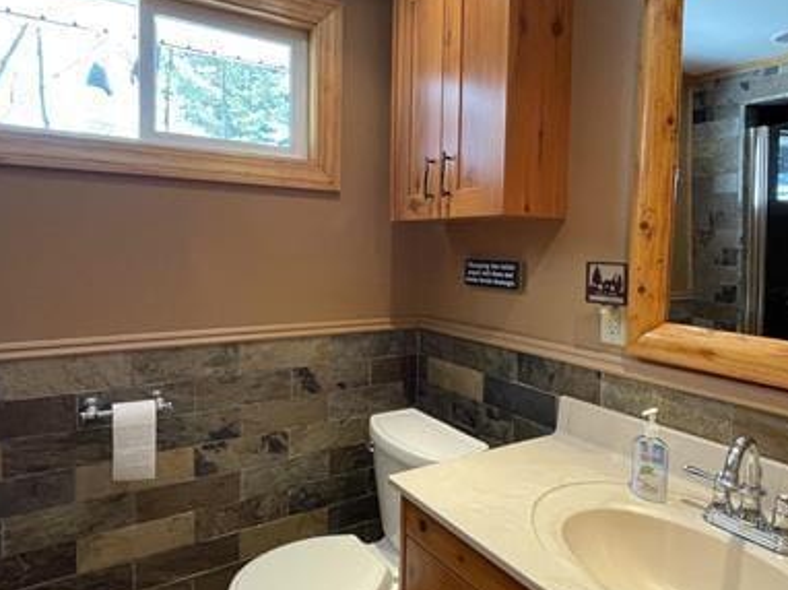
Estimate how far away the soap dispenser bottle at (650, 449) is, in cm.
124.0
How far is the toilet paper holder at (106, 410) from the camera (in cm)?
163.9
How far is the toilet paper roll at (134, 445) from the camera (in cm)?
164.2
